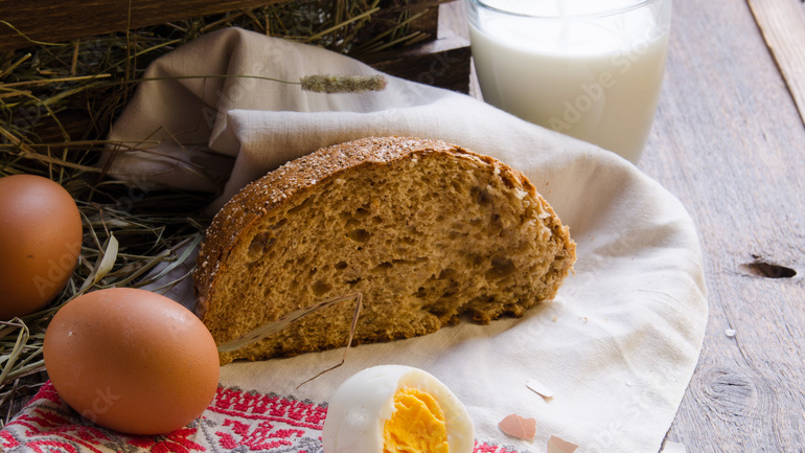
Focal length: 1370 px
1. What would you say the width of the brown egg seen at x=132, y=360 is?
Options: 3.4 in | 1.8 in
1.8 in
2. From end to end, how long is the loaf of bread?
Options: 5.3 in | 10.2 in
5.3 in
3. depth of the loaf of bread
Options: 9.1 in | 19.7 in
19.7 in
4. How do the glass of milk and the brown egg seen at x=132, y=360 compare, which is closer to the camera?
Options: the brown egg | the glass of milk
the brown egg
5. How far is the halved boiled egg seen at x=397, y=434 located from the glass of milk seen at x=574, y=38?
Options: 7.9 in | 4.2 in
7.9 in
